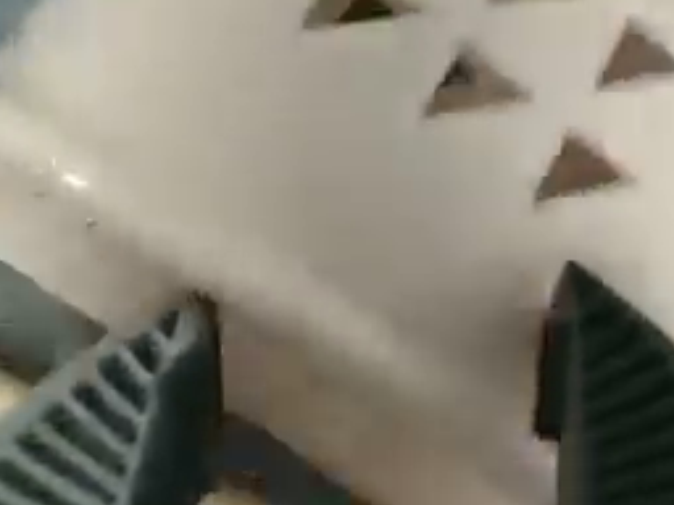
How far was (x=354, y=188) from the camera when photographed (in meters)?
0.14

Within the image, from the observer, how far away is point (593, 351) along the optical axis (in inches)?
4.57

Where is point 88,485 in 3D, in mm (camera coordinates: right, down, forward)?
(-20, 19, 100)

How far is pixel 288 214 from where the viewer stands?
138 mm

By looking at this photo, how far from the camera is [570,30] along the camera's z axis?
15.8 centimetres

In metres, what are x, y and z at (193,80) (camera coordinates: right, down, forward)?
(-0.017, -0.020, 0.138)

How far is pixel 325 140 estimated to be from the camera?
14.2 centimetres

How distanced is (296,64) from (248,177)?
1.6cm

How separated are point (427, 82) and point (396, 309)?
0.03 metres

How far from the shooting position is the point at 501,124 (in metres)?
0.15

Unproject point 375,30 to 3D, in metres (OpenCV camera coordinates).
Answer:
(0.005, -0.028, 0.148)

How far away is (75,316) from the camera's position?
166 millimetres

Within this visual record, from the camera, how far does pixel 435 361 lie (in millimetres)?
141

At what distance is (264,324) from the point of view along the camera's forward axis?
5.38 inches

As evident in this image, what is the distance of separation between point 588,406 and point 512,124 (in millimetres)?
52
